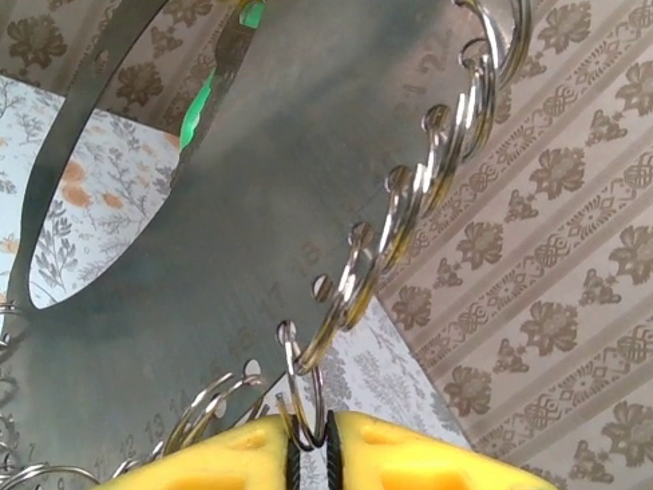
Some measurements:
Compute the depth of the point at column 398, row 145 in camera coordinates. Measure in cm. 7.6
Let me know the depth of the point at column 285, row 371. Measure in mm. 85
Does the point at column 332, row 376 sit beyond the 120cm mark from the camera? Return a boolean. False
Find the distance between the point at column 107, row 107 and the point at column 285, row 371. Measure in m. 0.752
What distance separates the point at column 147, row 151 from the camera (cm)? 64.9
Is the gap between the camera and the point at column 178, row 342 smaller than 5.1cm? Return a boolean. False
